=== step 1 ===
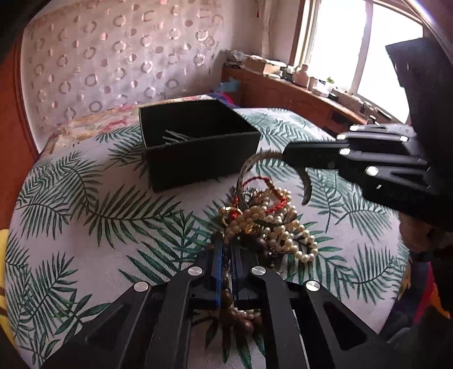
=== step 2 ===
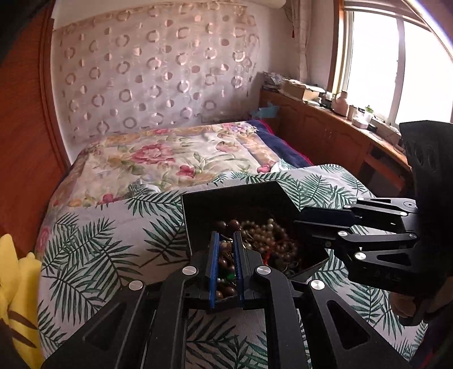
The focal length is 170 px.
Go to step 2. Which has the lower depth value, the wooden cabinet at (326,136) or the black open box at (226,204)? black open box
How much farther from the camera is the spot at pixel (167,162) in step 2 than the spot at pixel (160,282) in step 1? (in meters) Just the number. 0.751
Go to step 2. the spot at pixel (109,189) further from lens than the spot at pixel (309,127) No
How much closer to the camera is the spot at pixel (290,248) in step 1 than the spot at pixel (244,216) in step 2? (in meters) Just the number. 0.091
